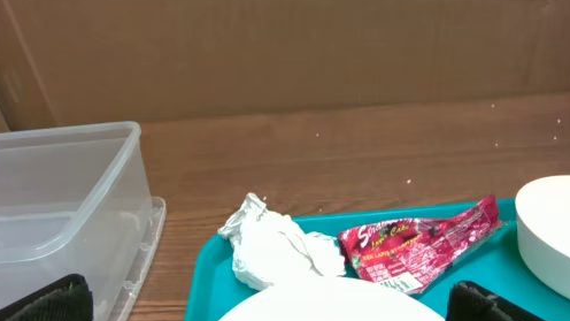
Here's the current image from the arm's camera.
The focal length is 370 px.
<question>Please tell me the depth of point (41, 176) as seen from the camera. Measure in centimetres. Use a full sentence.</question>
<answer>The camera depth at point (41, 176) is 38.7 centimetres.</answer>
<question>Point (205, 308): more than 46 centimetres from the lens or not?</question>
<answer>no</answer>
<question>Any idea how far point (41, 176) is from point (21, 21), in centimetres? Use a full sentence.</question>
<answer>Going straight from point (41, 176) to point (21, 21) covers 33.0 centimetres.</answer>
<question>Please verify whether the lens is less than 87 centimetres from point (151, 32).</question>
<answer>yes</answer>
